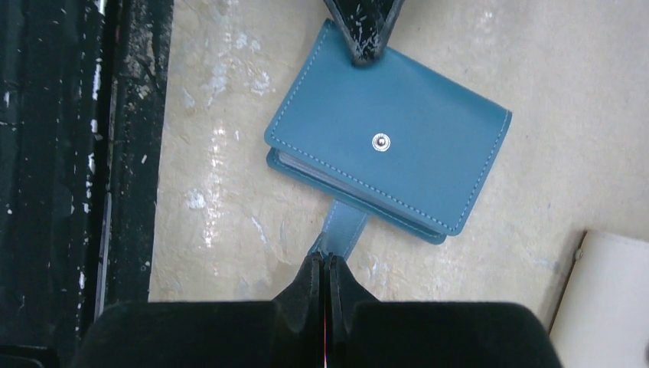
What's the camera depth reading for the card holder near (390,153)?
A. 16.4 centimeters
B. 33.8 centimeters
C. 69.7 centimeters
A
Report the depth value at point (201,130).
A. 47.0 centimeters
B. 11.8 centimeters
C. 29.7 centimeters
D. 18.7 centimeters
D
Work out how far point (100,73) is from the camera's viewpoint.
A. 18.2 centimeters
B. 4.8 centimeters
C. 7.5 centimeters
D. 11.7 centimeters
A
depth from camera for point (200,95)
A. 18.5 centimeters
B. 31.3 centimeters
A
